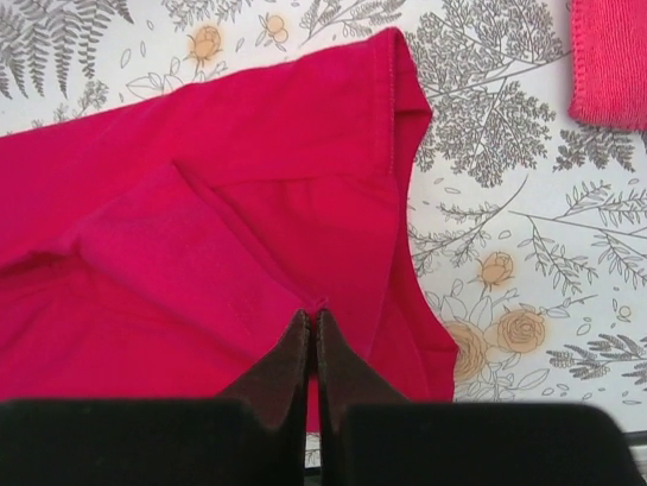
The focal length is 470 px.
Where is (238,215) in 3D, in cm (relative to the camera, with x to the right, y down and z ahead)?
(-5.1, -1.6, 28.1)

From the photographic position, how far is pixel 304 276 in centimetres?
27.7

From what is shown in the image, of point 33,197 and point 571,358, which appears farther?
point 33,197

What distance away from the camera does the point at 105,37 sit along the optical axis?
299 millimetres

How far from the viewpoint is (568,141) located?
256mm

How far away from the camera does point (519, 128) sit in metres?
0.26

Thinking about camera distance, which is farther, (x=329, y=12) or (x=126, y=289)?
(x=126, y=289)

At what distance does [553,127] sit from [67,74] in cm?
30.3

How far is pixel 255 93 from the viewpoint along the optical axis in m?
0.27

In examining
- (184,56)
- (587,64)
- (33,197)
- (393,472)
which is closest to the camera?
(393,472)

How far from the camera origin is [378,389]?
83 mm

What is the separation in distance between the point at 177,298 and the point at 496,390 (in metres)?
0.20

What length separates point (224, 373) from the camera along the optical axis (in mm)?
308

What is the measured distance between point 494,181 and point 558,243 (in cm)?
5.0

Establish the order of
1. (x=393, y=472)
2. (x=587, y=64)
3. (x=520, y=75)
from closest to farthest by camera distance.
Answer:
(x=393, y=472) → (x=587, y=64) → (x=520, y=75)

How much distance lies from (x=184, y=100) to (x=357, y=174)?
11.3 centimetres

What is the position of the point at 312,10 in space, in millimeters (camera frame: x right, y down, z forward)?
(-6, -135, 273)

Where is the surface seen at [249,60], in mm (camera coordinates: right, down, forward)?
(-44, -110, 283)

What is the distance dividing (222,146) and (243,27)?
0.07 meters

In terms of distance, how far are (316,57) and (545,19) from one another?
0.407ft

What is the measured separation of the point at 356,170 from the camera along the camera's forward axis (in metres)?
0.27

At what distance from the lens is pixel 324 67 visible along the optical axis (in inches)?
10.33

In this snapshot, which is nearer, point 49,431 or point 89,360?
point 49,431
